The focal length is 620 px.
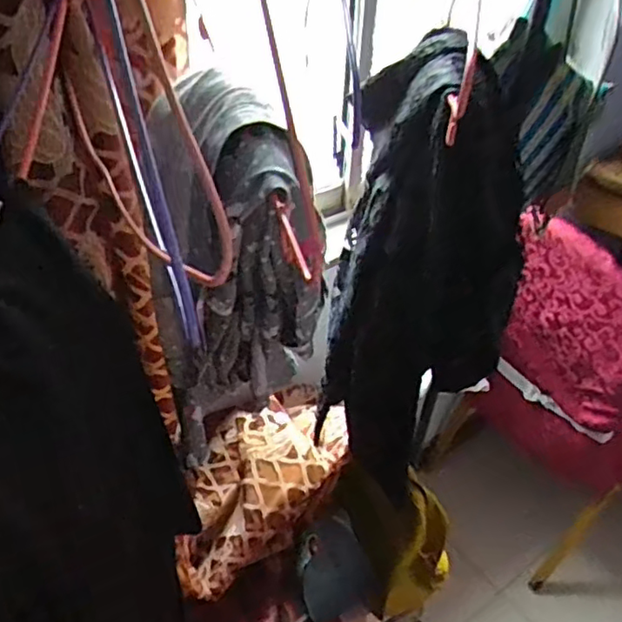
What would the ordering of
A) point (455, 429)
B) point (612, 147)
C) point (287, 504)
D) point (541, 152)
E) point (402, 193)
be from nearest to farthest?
point (402, 193)
point (541, 152)
point (287, 504)
point (612, 147)
point (455, 429)

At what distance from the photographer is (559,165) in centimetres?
76.4

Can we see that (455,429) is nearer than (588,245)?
No

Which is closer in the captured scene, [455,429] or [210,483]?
[210,483]

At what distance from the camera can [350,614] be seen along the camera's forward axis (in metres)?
1.06

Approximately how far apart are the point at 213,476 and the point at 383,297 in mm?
478

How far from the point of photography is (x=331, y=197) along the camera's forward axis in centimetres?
122.8

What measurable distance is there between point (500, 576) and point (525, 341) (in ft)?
2.29

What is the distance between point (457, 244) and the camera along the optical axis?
25.57 inches

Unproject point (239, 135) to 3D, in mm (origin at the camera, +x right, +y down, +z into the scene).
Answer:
(-49, -122, 430)

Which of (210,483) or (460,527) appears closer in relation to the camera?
(210,483)

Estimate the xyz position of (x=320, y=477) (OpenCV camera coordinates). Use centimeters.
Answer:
(1.4, 24.9, 93.0)

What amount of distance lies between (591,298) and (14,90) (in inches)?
36.80

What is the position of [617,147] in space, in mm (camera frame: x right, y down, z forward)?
(709, -379, 1437)

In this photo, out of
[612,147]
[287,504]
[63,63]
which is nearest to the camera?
[63,63]

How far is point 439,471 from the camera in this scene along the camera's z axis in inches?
65.65

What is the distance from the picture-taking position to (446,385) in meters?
0.77

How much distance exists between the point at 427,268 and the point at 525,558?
1.21 metres

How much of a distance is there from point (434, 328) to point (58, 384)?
0.41 m

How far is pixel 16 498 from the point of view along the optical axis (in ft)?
1.82

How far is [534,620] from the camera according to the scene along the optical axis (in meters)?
1.54

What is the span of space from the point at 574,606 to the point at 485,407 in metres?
0.56

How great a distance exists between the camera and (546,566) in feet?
5.11
